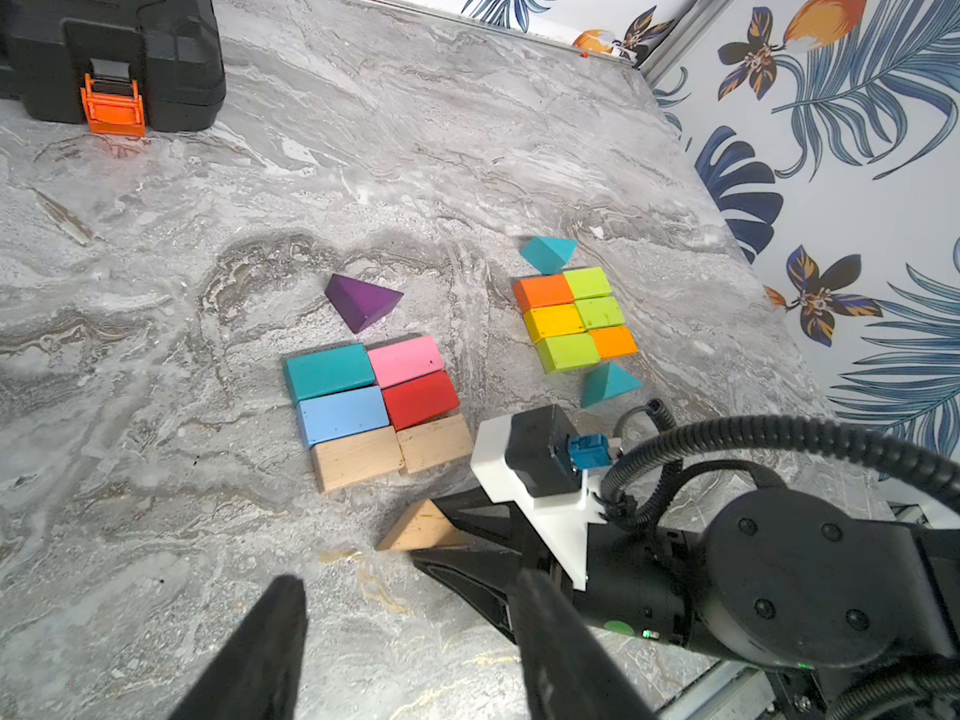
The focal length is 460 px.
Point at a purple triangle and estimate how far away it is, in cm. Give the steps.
Location: (362, 300)
Edge pixels: (328, 298), (386, 314)
Size in pixels = sqrt((386 - 328)^2 + (314 - 298)^2) = 60 px
Actual size ≈ 4.8 cm
Distance = focal length * actual size / size in pixels = 460 * 4.8 / 60 = 36.8 cm
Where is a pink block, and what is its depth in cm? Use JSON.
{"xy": [403, 360], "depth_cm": 35.7}
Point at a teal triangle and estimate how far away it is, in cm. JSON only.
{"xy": [609, 381], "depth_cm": 42.2}
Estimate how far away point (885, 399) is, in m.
0.59
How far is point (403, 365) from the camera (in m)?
0.36
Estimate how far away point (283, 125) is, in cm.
41.8
